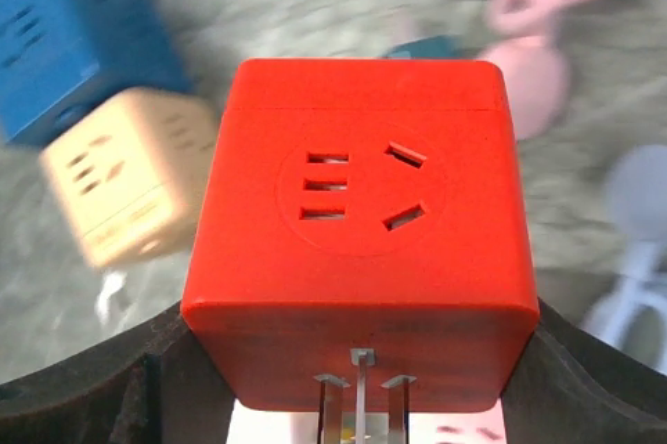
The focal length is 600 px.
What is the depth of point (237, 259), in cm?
10.0
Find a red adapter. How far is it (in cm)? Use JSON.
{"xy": [363, 260], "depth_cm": 10.0}
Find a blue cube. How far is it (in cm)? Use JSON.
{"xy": [65, 38], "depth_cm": 22.9}
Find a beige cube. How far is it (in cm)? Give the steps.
Position in the image: (126, 163)
Edges: (109, 99), (179, 249)
Apparent size = sqrt((179 - 109)**2 + (249 - 99)**2) = 166 px
True size ~ 6.6 cm
Depth = focal length * true size / apparent size = 600 * 6.6 / 166 = 23.9 cm
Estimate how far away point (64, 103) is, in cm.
23.3
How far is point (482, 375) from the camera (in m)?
0.116
